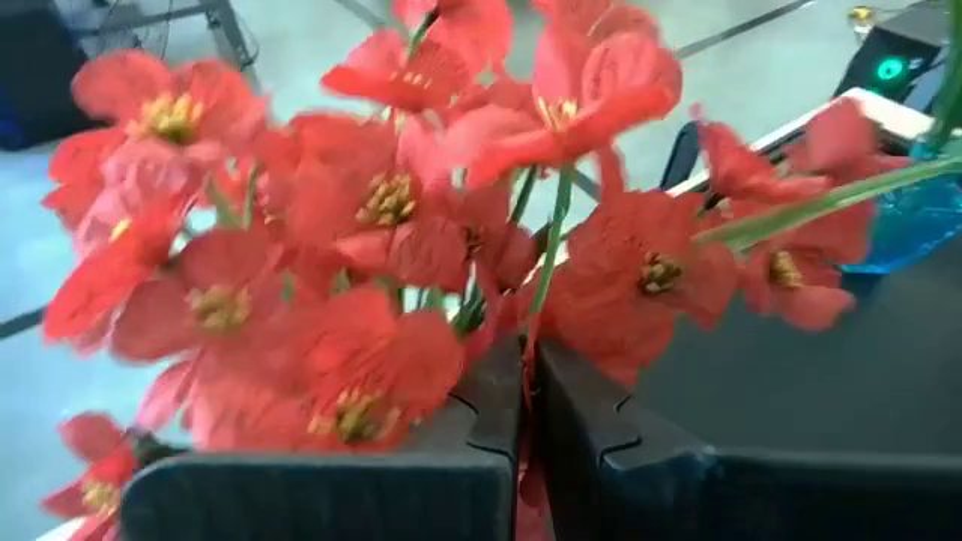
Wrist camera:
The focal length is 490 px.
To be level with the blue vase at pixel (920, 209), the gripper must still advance 29 centimetres.
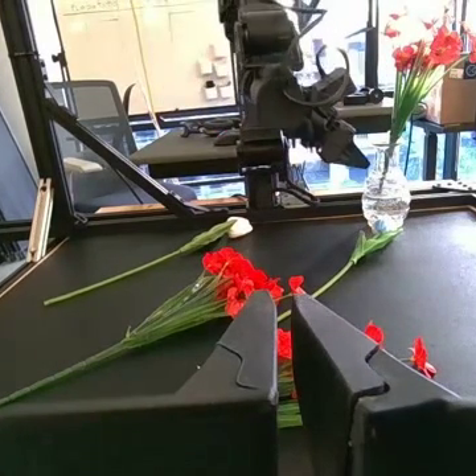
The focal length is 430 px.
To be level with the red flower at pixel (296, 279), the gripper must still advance 37 centimetres.
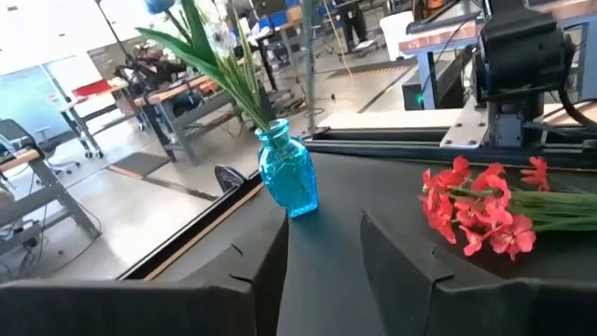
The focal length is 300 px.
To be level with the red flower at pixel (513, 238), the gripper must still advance 11 centimetres.
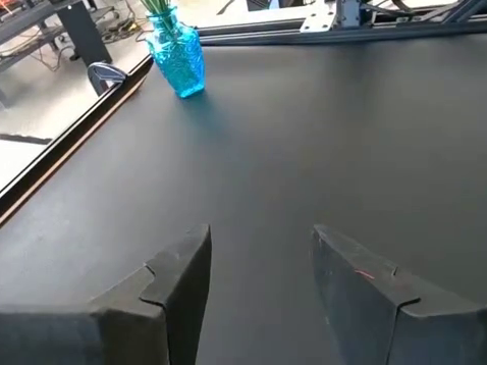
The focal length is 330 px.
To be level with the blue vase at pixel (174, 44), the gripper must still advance 41 centimetres.
